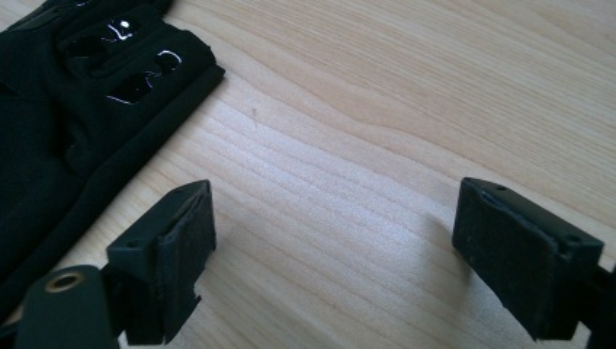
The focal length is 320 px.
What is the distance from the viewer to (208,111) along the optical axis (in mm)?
128

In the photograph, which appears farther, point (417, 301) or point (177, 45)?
point (177, 45)

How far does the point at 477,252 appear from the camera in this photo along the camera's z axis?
78mm

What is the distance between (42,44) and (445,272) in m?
0.167

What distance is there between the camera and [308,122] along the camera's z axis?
4.96 inches

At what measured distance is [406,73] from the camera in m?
0.140

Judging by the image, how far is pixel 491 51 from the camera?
14.7 cm

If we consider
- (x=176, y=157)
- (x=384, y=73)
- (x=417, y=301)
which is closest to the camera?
(x=417, y=301)

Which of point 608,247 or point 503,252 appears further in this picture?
point 608,247

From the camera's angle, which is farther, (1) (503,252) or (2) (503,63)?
(2) (503,63)

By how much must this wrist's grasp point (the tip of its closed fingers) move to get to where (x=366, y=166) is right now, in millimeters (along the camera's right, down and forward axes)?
(13, -9, 4)

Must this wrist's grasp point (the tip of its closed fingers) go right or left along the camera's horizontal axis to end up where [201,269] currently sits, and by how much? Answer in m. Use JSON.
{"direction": "left", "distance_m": 0.038}

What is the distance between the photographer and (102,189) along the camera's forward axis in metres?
0.107

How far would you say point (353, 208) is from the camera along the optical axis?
10.8 centimetres

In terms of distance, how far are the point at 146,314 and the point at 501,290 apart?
0.076 meters

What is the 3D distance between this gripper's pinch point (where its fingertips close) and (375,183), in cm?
1.6

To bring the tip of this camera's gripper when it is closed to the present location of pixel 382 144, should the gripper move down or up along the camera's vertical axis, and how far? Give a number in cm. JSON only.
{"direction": "up", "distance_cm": 1.8}

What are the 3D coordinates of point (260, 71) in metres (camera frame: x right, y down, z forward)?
(-0.021, -0.045, 0.140)

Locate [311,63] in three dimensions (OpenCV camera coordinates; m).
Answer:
(0.002, -0.050, 0.143)

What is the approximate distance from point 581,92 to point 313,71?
0.116 meters

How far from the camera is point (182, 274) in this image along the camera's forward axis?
6.8 centimetres

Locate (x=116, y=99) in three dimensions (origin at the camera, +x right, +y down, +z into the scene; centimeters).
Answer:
(-7.0, -2.7, 11.5)

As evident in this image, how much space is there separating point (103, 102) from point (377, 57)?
11.3cm

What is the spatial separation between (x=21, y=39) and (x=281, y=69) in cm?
10.0

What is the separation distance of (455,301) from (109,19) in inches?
6.70

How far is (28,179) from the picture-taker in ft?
0.334

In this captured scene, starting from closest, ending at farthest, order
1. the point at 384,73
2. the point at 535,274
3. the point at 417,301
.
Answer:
the point at 535,274
the point at 417,301
the point at 384,73
